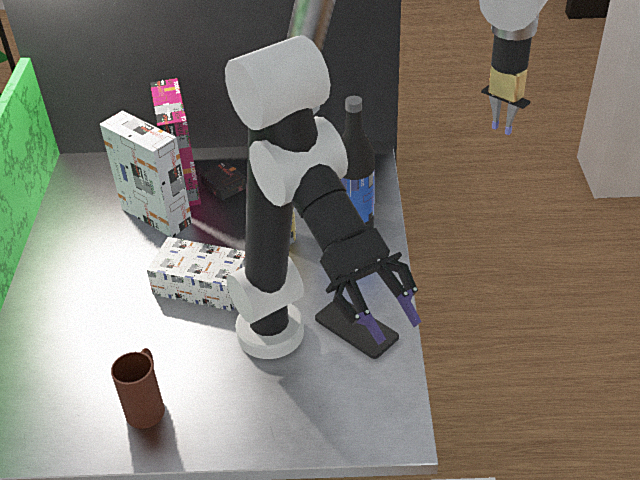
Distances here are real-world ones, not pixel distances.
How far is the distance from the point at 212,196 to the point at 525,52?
2.413 feet

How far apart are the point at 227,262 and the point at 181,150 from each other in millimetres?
279

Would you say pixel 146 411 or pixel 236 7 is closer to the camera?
pixel 146 411

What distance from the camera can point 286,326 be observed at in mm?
1418

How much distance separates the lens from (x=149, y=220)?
66.13 inches

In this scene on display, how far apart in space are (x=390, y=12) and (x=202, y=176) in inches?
20.67

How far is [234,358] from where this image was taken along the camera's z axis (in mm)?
1418

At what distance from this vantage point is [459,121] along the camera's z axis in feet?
11.53

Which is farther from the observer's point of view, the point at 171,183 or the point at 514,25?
the point at 171,183

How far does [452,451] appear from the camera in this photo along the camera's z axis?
2298mm

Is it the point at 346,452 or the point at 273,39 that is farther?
the point at 273,39

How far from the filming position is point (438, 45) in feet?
13.15

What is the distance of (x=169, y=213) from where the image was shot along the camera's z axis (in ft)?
5.32

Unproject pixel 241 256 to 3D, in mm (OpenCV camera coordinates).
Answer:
(-146, 31, 1514)

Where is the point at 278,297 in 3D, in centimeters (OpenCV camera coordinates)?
(-6.8, 9.4, 134.1)

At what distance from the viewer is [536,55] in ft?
12.80

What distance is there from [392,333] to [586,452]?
1130 millimetres
